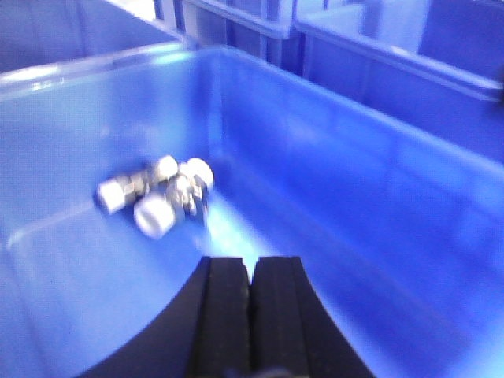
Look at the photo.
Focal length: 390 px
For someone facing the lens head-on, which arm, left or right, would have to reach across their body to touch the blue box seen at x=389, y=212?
right
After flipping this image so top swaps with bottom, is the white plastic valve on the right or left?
left
